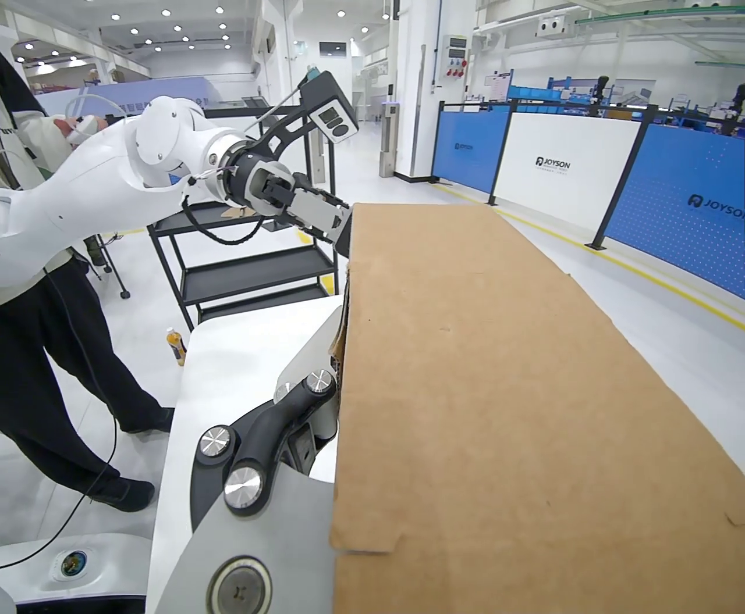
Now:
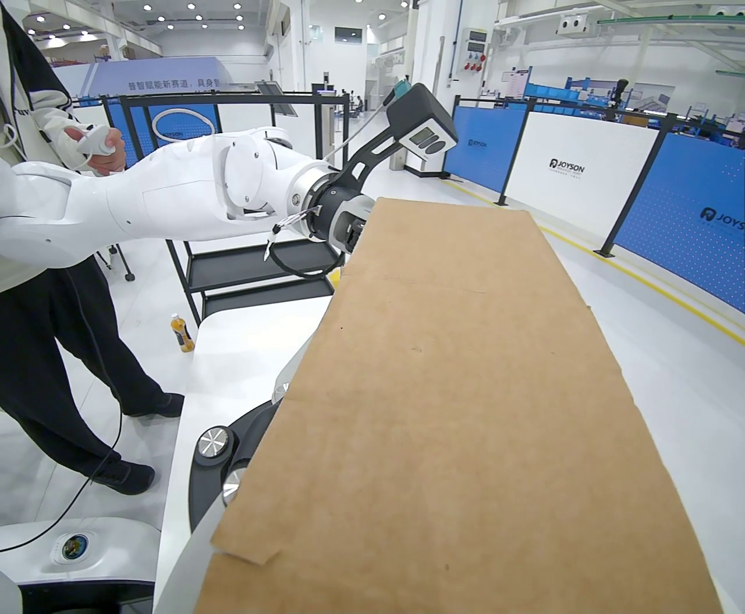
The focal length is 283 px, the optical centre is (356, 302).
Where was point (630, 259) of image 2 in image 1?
[622, 250]
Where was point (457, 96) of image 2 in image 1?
[442, 102]
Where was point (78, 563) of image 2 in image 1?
[78, 580]
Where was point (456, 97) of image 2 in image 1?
[440, 103]
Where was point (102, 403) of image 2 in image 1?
[100, 422]
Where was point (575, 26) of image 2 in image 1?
[553, 27]
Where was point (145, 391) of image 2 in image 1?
[142, 406]
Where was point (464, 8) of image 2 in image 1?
[443, 16]
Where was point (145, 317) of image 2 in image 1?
[141, 334]
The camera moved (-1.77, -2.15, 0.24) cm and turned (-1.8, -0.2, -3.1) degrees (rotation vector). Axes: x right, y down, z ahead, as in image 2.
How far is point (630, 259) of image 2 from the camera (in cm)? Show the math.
Match in image 1: (622, 250)
Lens distortion: too large to triangulate
Estimated depth: about 234.3 cm
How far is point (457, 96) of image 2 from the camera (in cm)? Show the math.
Match in image 1: (442, 102)
Lens distortion: too large to triangulate
Estimated depth: about 343.4 cm
